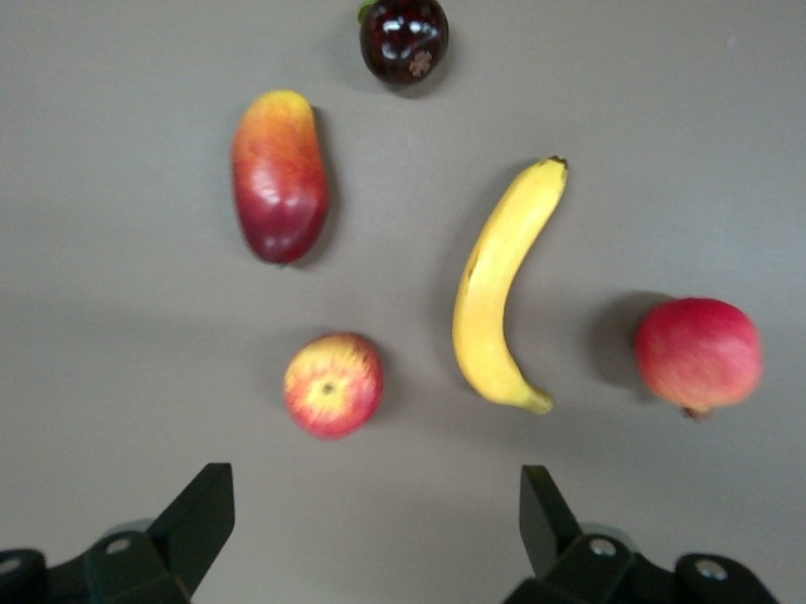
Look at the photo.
Query: Would it be wrong to deny that the banana is to the right of the apple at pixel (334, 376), from the camera's perspective?
Result: yes
Query: Would moving the gripper rightward in the image take it from the apple toward the banana?
Result: yes
